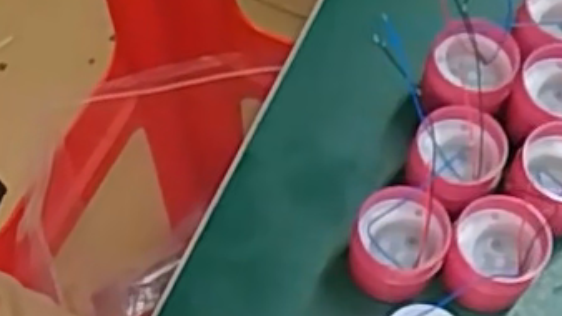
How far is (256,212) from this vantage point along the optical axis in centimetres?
33.5

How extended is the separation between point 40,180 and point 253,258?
0.45 m

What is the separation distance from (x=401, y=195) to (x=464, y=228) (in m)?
0.02

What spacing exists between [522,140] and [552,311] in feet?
0.19

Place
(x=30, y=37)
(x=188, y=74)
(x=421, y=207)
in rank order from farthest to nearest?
(x=30, y=37), (x=188, y=74), (x=421, y=207)

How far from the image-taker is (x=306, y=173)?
34.0 cm

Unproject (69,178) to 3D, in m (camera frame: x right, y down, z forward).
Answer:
(-0.177, 0.017, 0.786)

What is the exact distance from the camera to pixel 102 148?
2.632 feet

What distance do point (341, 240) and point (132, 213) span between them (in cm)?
57.5

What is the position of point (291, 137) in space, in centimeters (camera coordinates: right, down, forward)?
(0.4, -0.7, 34.4)

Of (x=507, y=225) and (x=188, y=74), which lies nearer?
(x=507, y=225)

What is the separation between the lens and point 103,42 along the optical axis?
122.0 cm

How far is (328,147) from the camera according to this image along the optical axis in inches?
13.53

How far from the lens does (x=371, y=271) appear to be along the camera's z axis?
30.3 cm

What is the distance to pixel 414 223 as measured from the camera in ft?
1.04

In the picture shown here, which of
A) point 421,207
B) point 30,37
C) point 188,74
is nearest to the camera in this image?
point 421,207

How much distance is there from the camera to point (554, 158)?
0.33 metres

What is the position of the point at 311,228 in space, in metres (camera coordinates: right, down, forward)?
(0.011, 0.025, 0.335)

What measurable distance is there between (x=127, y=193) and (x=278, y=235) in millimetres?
558

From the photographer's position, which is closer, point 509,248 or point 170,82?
point 509,248

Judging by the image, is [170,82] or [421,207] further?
[170,82]

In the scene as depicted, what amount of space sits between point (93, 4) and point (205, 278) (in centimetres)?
96.7

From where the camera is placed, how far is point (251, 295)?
0.33 meters
